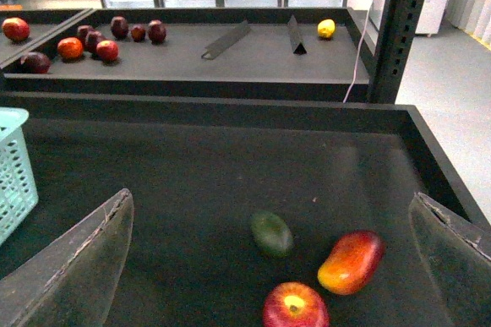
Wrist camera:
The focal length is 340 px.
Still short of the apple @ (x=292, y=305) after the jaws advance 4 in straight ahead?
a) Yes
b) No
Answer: a)
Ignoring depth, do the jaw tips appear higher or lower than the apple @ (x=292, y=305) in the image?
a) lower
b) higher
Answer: b)
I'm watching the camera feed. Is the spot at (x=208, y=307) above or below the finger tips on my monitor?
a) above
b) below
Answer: b)
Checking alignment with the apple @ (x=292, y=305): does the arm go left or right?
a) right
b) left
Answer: a)
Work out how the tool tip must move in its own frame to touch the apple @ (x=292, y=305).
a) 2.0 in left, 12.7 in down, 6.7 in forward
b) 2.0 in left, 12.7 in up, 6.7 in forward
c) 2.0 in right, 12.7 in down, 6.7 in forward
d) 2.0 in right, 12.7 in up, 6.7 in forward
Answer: c)
